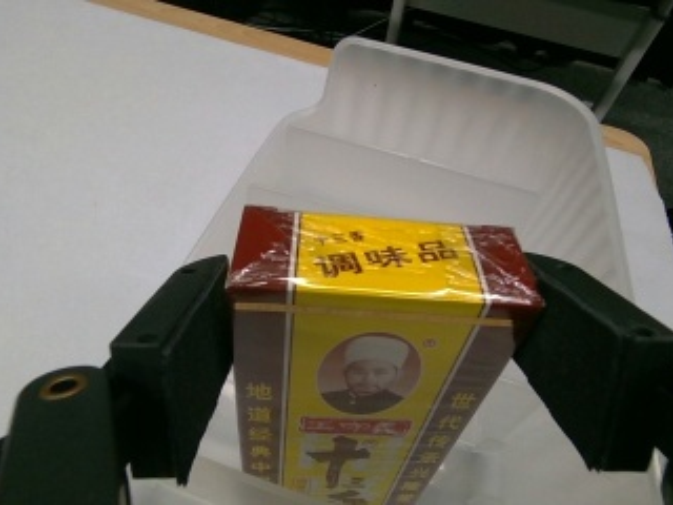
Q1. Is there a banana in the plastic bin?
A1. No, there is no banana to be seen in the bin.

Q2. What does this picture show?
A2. A black gripper holds a yellow and dark red box with Chinese writing and a portrait on it, over a clear plastic bin on a white-topped table.

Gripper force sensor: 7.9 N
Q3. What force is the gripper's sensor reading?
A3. 7.9 N

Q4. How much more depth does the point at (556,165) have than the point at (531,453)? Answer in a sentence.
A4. Seen from the camera, the point at (556,165) lies further off than the point at (531,453) by about 0.057 m.

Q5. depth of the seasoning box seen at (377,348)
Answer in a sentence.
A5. The camera sees the seasoning box seen at (377,348) at a depth of 0.085 m.

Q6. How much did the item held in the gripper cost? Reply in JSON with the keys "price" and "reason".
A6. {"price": null, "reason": "The photo doesn't show what the item cost, so I can't tell."}

